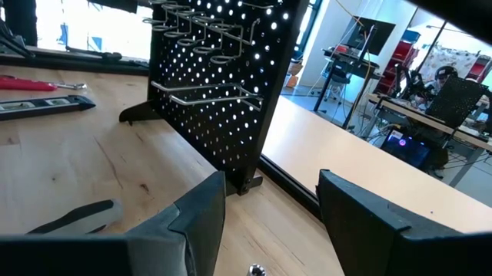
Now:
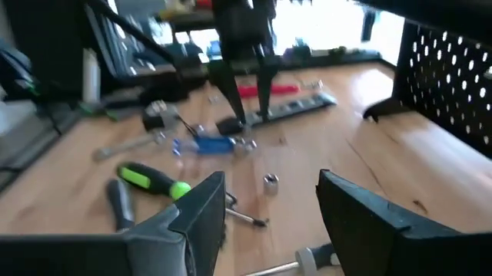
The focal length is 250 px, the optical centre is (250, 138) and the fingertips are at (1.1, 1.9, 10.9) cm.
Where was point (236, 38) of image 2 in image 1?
out of view
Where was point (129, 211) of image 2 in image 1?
out of view
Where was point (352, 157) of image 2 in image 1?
[97, 154]
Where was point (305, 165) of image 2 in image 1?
[39, 163]
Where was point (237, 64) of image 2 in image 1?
out of view
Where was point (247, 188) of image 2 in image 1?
out of view
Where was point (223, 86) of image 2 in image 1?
out of view
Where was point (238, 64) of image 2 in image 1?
out of view
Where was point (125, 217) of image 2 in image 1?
out of view
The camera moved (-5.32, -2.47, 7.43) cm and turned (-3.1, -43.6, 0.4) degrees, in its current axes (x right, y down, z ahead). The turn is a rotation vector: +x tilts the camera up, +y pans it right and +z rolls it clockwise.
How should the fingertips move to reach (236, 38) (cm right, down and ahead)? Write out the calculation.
In image 1: out of view, so can't triangulate
Depth by eye ≈ 30.3 cm
Right of the camera = (x - centre x) * depth / focal length = (236 - 250) * 30.3 / 250 = -1.7 cm
Down from the camera = (y - centre y) * depth / focal length = (38 - 138) * 30.3 / 250 = -12.1 cm
From the fingertips = (right, down, depth) - fingertips = (-1.7, -12.1, 30.3) - (1.1, 1.9, 10.9) = (-2.8, -14.0, 19.4) cm
Is that point where the fingertips would close? no
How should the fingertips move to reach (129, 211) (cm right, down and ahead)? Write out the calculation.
In image 1: out of view, so can't triangulate
Depth by eye ≈ 27.0 cm
Right of the camera ≈ -13.2 cm
Down from the camera ≈ 8.0 cm
From the fingertips = (right, down, depth) - fingertips = (-13.2, 8.0, 27.0) - (1.1, 1.9, 10.9) = (-14.3, 6.1, 16.1) cm
Is that point where the fingertips would close? no
